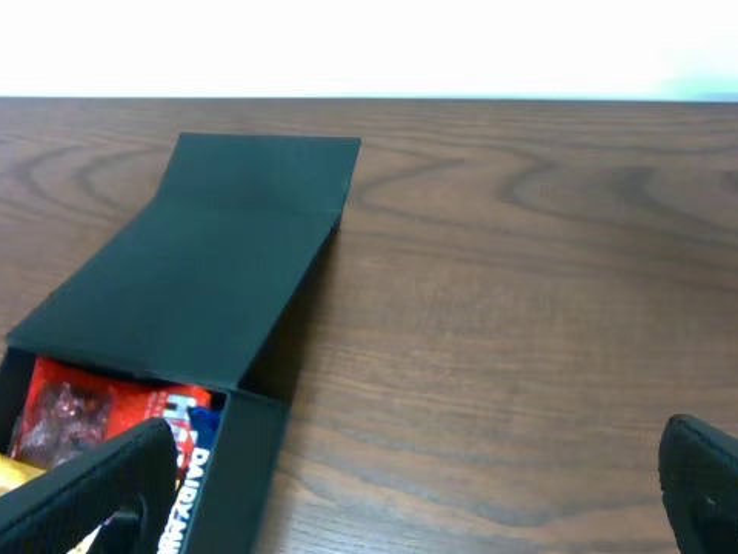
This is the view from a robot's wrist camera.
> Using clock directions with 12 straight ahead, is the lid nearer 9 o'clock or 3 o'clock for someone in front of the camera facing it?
3 o'clock
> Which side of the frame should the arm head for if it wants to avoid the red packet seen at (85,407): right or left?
right
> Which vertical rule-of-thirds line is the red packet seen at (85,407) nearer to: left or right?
left
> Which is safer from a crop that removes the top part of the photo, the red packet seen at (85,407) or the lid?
the red packet
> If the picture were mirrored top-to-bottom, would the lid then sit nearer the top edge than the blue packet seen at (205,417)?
no
